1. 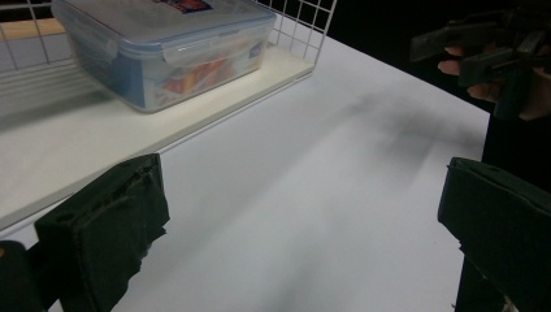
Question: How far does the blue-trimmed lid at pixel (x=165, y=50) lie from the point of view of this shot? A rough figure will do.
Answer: 0.22 m

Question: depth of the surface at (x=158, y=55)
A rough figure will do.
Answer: 0.22 m

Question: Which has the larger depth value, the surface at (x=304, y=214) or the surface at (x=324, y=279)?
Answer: the surface at (x=304, y=214)

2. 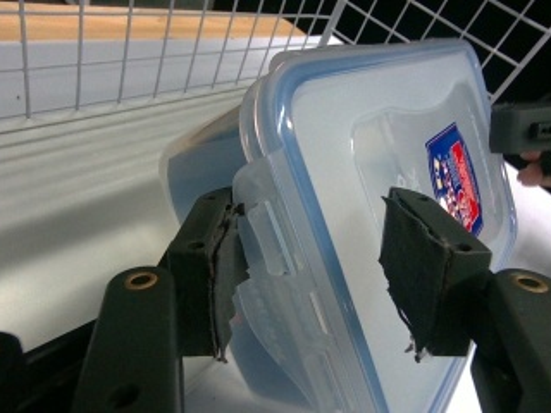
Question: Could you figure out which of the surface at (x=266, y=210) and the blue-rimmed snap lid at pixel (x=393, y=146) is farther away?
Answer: the blue-rimmed snap lid at pixel (x=393, y=146)

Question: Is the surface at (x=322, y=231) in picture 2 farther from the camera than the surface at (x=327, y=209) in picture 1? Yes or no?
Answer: no

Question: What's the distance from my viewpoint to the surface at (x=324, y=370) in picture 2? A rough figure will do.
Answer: 0.10 m

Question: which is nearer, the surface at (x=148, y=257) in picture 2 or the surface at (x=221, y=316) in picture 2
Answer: the surface at (x=221, y=316) in picture 2

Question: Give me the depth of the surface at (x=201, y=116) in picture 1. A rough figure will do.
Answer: 0.27 m

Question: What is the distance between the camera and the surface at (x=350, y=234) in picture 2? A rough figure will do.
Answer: 0.10 m

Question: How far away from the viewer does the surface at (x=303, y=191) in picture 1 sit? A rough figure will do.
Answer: 0.25 m

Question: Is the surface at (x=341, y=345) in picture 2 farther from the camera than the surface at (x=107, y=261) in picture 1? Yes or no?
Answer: yes

